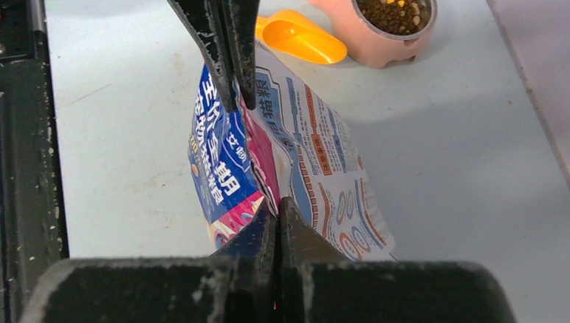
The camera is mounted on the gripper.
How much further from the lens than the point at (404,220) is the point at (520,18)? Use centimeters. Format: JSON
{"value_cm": 9.7}
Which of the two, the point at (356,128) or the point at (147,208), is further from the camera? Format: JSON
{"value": "point at (356,128)"}
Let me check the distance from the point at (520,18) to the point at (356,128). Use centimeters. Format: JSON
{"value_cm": 35.5}
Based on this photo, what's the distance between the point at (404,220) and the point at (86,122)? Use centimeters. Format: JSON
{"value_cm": 44.2}
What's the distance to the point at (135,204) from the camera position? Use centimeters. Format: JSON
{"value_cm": 39.0}
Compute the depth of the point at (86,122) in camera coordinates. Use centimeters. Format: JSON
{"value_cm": 40.7}
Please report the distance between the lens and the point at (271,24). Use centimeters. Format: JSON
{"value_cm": 43.5}
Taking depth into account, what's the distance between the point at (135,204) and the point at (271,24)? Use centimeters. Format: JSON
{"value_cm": 29.6}
